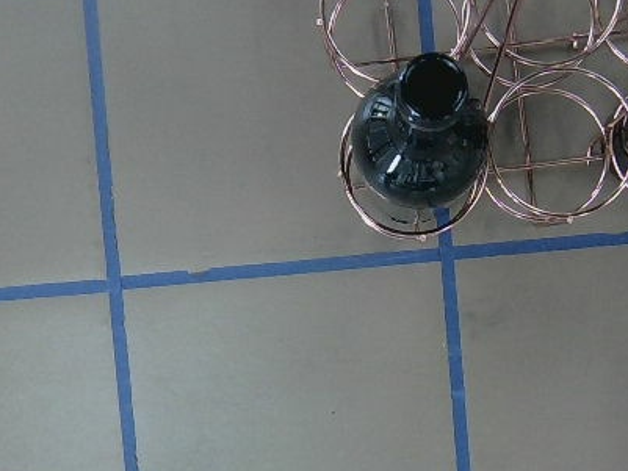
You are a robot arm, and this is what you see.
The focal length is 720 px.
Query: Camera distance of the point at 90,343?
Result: Approximately 54.6 cm.
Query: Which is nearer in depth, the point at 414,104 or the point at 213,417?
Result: The point at 414,104 is the nearer one.
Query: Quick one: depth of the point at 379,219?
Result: It's 52.4 cm away.
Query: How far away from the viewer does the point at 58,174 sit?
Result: Around 55.2 cm.
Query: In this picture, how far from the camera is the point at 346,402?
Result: Roughly 52.2 cm.
